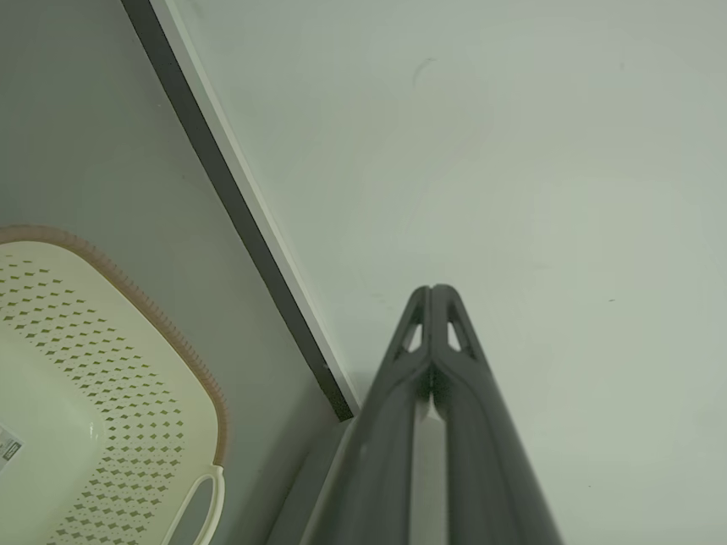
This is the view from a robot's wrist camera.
What's the range from the camera to the surface at (326, 27)?
(a) 19 in
(b) 9 in
(c) 13 in
a
Say the depth of the surface at (235, 24).
(a) 90 in
(b) 193 in
(c) 42 in
(d) 20 in
d
So how far away from us is the surface at (315, 13) in this picture?
(a) 72 in
(b) 19 in
(c) 46 in
(d) 29 in
b
Range to the surface at (362, 52)?
(a) 45 in
(b) 29 in
(c) 19 in
(d) 68 in
c
